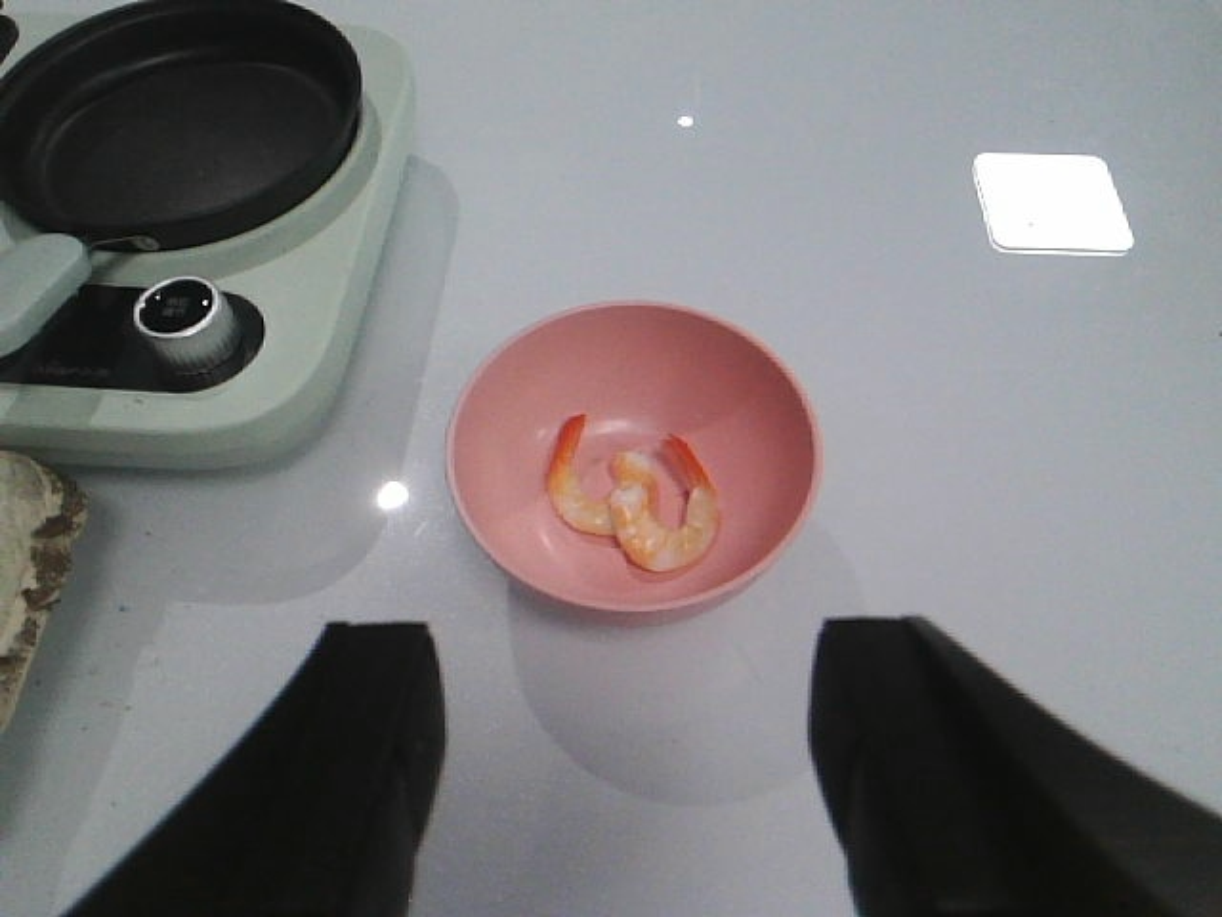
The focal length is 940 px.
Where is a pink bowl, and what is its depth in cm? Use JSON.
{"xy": [652, 371], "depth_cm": 39.1}
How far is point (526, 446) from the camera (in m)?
0.382
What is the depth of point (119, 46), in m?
0.463
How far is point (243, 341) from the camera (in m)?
0.363
